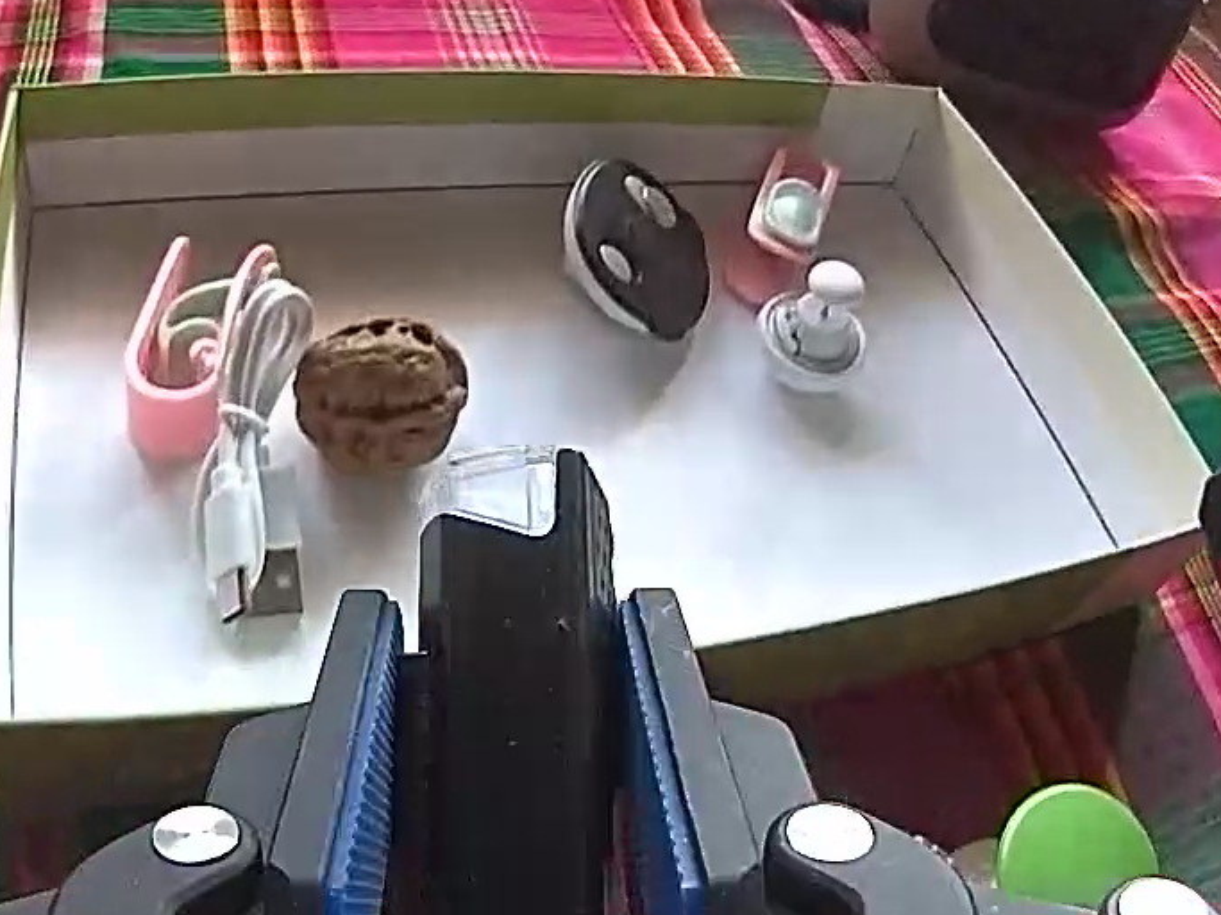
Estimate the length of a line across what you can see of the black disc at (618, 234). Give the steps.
Physical size ≈ 4.2 cm
Edges: (571, 187), (701, 317)
Size in the image = √((701 - 571)² + (317 - 187)²) = 184 px
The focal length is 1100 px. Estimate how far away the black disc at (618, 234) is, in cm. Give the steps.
Distance = focal length · physical size / size in the image = 1100 · 4.2 / 184 = 25.1 cm
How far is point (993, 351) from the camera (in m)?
0.271
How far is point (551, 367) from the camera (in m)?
0.241
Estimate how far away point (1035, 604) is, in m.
0.193
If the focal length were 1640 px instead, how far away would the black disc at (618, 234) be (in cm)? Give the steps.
Distance = focal length · physical size / size in the image = 1640 · 4.2 / 184 = 37.4 cm
